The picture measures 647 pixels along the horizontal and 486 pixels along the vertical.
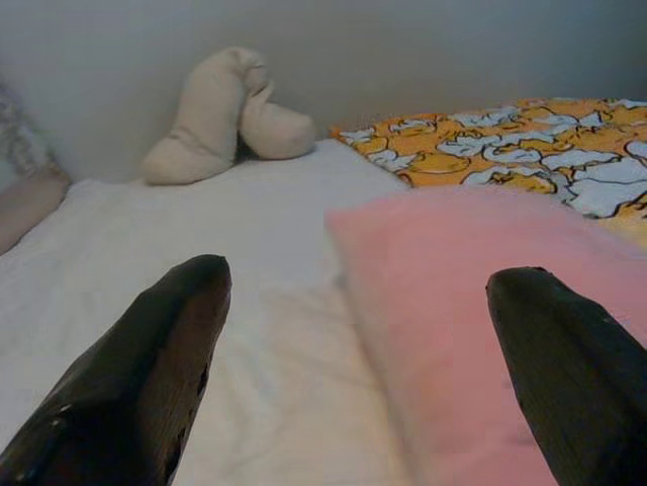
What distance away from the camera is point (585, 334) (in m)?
0.070

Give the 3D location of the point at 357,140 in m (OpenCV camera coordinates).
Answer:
(0.088, -0.288, 1.155)

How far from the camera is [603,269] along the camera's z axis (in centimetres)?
26.9

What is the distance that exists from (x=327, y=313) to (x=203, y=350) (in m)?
0.395

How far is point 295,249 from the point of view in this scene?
2.072 ft

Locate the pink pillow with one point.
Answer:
[475, 294]

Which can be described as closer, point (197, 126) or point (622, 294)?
point (622, 294)

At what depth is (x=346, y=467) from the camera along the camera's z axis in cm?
30.5

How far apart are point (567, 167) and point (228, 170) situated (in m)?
0.764

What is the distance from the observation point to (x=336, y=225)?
0.447m

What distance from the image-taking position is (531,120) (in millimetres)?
1087

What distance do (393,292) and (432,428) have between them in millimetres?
109

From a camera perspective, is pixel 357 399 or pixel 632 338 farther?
pixel 357 399

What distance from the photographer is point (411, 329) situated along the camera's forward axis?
26.0 cm

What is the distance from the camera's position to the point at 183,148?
1041 mm

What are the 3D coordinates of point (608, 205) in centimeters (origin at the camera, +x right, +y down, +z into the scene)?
(41.2, -5.7, 60.2)

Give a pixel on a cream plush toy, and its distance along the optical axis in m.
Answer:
(218, 110), 1.040 m

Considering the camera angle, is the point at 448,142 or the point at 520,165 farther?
the point at 448,142

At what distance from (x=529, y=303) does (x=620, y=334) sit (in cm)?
1.7
